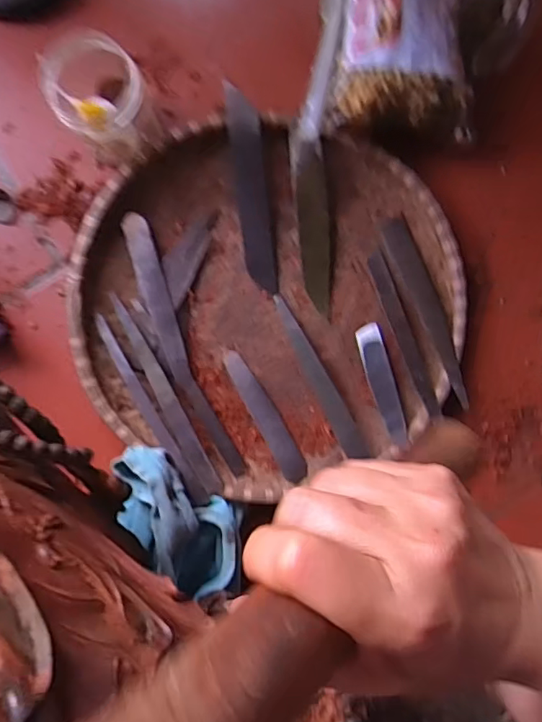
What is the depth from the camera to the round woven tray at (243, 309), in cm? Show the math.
Edge pixels: (66, 309), (466, 309)
True size across the view ≈ 36.1 cm
Apparent size = 466 − 66 = 400 px
Focal length ≈ 540 px
Distance = focal length × true size ÷ apparent size = 540 × 36.1 ÷ 400 = 48.7 cm
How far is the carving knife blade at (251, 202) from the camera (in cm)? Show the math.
Edge pixels: (237, 88), (266, 292)
True size across the view ≈ 18.8 cm
Apparent size = √((266 − 237)² + (292 − 88)²) = 206 px
Distance = focal length × true size ÷ apparent size = 540 × 18.8 ÷ 206 = 49.3 cm
